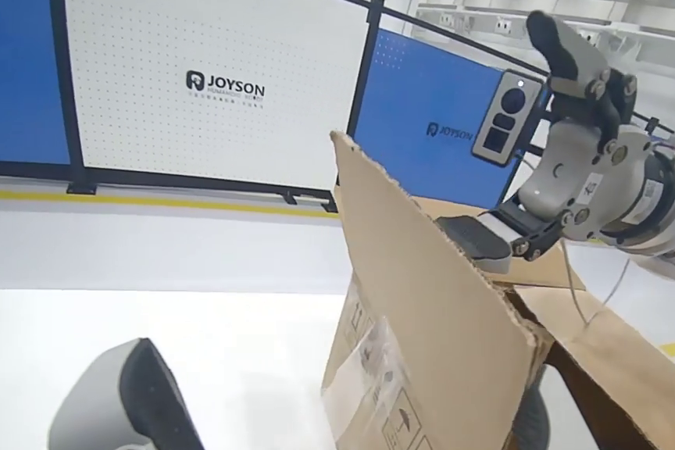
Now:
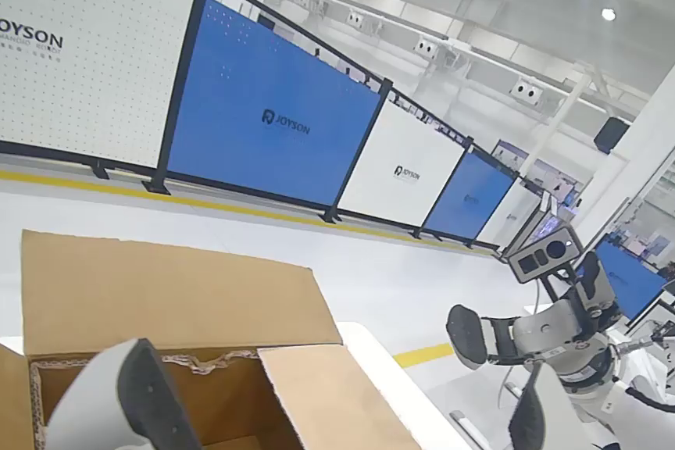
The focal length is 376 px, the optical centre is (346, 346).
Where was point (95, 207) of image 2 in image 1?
[286, 227]
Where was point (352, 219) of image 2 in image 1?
hidden
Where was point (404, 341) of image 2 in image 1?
hidden
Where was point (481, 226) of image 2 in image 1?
hidden
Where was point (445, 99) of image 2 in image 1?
hidden
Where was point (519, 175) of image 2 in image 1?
out of view
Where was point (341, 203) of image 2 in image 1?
hidden
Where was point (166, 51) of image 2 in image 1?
[344, 85]
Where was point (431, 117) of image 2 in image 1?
hidden
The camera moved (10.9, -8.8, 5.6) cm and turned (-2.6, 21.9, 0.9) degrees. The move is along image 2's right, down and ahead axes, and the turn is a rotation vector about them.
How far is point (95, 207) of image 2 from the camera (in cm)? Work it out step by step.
Match in image 1: (286, 227)
Lens distortion: too large to triangulate
Depth ≈ 185.5 cm
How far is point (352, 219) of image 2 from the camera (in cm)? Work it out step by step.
Match in image 1: hidden, so can't triangulate
Depth ≈ 368.8 cm
